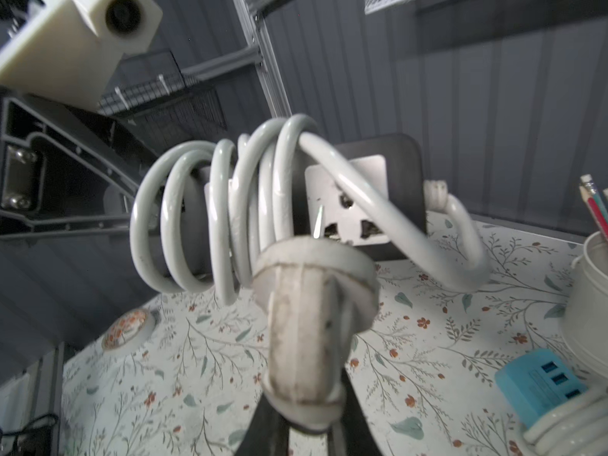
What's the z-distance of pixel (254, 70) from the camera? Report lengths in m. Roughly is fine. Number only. 0.71
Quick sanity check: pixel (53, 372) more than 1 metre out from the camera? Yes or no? No
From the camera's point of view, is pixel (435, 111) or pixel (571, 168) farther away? pixel (435, 111)
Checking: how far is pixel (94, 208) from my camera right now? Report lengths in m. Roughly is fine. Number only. 0.13
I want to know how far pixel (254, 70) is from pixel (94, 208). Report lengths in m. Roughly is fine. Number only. 0.71
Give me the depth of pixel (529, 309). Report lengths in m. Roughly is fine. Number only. 0.33
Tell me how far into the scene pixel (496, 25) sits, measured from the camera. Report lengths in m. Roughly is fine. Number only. 0.35
